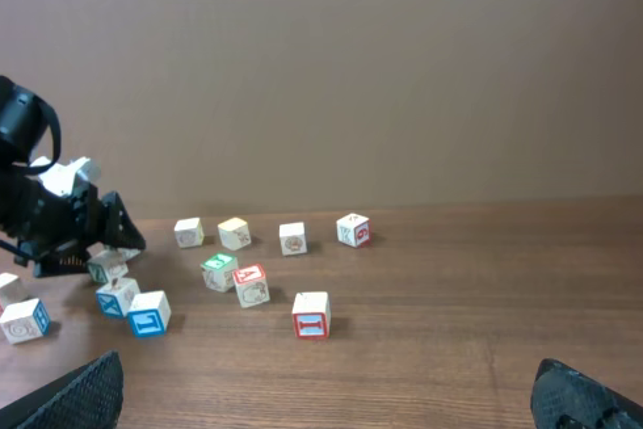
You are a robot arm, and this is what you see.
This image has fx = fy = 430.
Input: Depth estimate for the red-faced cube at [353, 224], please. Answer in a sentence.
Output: From the viewpoint of this photo, the red-faced cube at [353, 224] is 51.9 centimeters away.
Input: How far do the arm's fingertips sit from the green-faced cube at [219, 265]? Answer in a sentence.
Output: Distance from the claw tips to the green-faced cube at [219, 265] is estimated at 38.5 centimeters.
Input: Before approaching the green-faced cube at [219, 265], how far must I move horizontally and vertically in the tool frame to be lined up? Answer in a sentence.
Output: The sideways and vertical offset from the gripper's axis to the green-faced cube at [219, 265] is 11.9 centimeters to the left and 16.2 centimeters down.
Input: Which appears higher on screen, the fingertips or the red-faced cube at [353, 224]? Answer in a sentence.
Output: In the 2D image, the red-faced cube at [353, 224] appears higher than the fingertips.
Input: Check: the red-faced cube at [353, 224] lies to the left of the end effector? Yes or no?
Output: No.
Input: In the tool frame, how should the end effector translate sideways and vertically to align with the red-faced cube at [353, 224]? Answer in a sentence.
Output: The sideways and vertical offset from the gripper's axis to the red-faced cube at [353, 224] is 2.8 centimeters to the right and 14.6 centimeters down.
